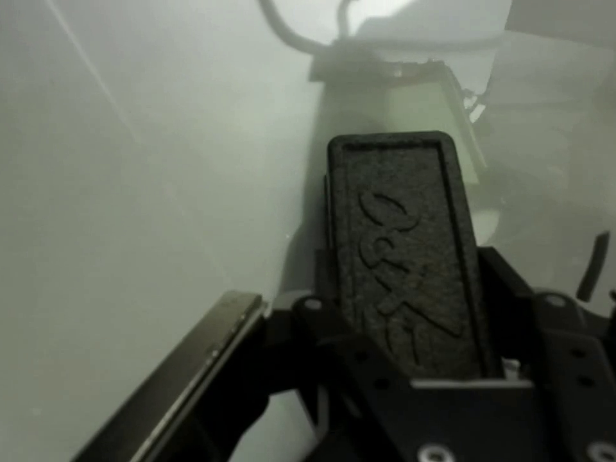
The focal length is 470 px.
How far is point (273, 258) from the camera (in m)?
0.198
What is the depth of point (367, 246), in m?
0.156
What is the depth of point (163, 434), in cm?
8.0
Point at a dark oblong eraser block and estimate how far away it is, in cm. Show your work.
Location: (404, 246)
Endpoints: (337, 273), (475, 244)
Span in the image = √((475 - 337)² + (273 - 244)²) = 141 px
Physical span ≈ 4.7 cm
Depth = focal length × physical span / span in the image = 470 × 4.7 / 141 = 15.7 cm
